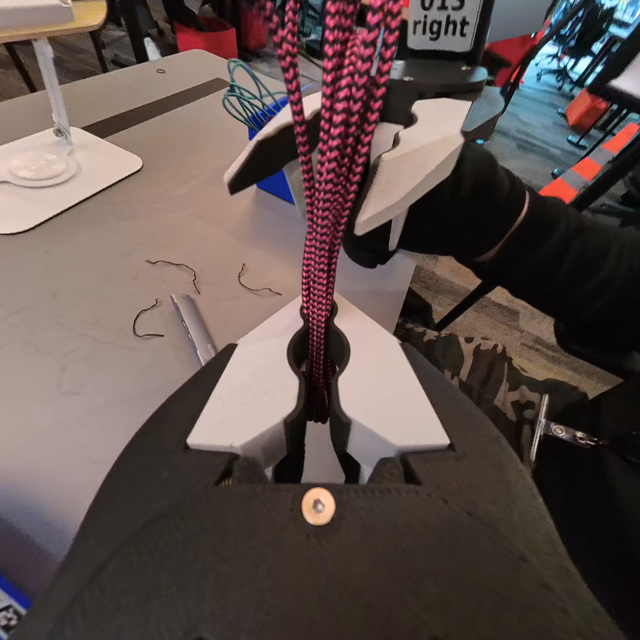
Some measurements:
In the actual world, point (586,478) is how far from point (120,211)?
0.614 meters.
How far is point (70,528) from where the picture was taken?
0.206 meters.
what is the distance from camera to point (561,194) minus the distance to point (631,618)
1.194 meters.
Can you tell how far point (12,559) is from the camera?
0.192 meters.
How far off is point (70,528) from point (561,194)?
2.016 meters.
How far is point (586,478) from me, looking through this camera?
0.238 meters.
